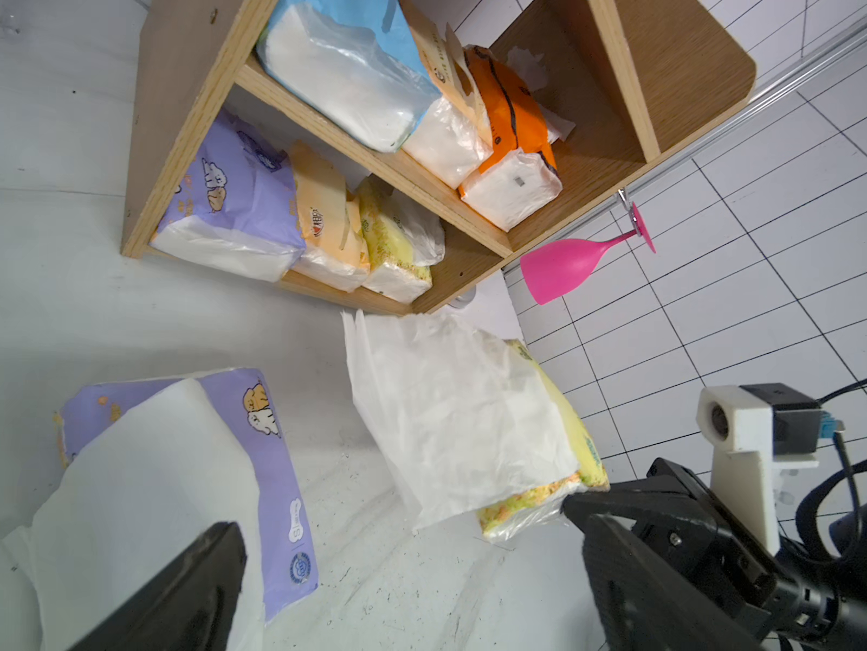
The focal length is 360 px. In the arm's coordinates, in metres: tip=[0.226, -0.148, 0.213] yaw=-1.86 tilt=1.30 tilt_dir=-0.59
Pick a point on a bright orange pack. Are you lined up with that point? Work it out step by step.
Bright orange pack: pixel (517, 120)
Spot straight below the gripper: (135, 596)
Gap right in the picture ≈ 0.098 m
Gap up in the picture ≈ 0.323 m
Picture right, in the arm's axes = (cos(yaw), sin(yaw)) = (cos(-1.86), sin(-1.86)) = (-0.285, -0.958)
Picture up, in the arm's axes = (-sin(yaw), cos(yaw)) = (0.958, -0.285)
Move = gap right * picture right + gap up * picture up = 0.098 * (-0.285, -0.958) + 0.323 * (0.958, -0.285) = (0.282, -0.186) m
Goal = tip + move = (0.226, -0.148) + (0.282, -0.186) = (0.508, -0.334) m
Length of the move = sqrt(0.282^2 + (-0.186)^2) = 0.338 m
Lined up (within 0.02 m)? 0.338 >= 0.02, so no
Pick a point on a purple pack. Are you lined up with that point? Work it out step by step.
Purple pack: pixel (228, 224)
Spot straight below the gripper: (135, 596)
Gap right in the picture ≈ -0.047 m, ignoring height (the point only appears right of the landing spot because of the viewpoint)
Gap up in the picture ≈ 0.201 m
Picture right, in the arm's axes = (cos(yaw), sin(yaw)) = (cos(-1.86), sin(-1.86)) = (-0.285, -0.958)
Picture up, in the arm's axes = (-sin(yaw), cos(yaw)) = (0.958, -0.285)
Move = gap right * picture right + gap up * picture up = -0.047 * (-0.285, -0.958) + 0.201 * (0.958, -0.285) = (0.206, -0.012) m
Goal = tip + move = (0.226, -0.148) + (0.206, -0.012) = (0.432, -0.160) m
Length of the move = sqrt(0.206^2 + (-0.012)^2) = 0.206 m
Lined up (within 0.02 m)? 0.206 >= 0.02, so no
